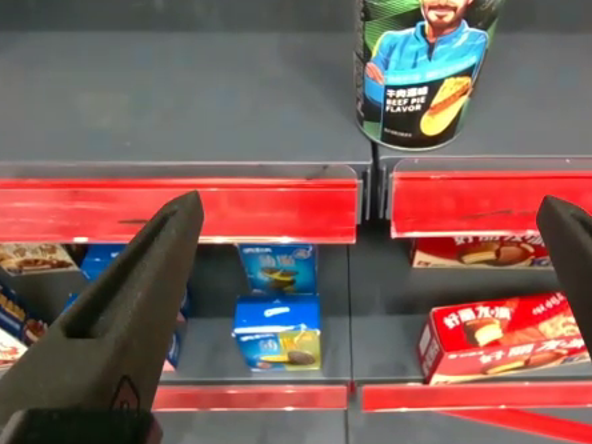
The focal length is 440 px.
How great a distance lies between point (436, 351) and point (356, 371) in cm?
11.3

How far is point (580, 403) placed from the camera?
558 millimetres

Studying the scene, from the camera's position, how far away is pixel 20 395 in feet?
0.23

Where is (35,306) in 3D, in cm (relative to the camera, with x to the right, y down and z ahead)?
(-35.3, 11.5, 63.3)

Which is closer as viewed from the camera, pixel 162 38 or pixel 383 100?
pixel 383 100

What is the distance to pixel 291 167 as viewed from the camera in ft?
0.84

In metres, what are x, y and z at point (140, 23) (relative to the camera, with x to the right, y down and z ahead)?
(-0.119, -0.154, 0.350)

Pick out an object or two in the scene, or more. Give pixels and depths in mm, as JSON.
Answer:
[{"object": "red box", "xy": [498, 335], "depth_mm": 487}, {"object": "green can", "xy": [432, 62], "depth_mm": 214}]

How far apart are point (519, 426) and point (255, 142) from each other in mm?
800

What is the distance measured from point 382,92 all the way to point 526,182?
0.341 feet

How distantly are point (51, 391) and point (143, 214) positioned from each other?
0.659 feet

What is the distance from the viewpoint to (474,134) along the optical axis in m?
0.26

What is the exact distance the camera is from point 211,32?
0.34 meters

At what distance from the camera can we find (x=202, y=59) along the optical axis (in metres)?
0.32

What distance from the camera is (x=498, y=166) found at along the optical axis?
0.826 ft

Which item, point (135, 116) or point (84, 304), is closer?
point (84, 304)

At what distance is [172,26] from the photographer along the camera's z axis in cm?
34.7
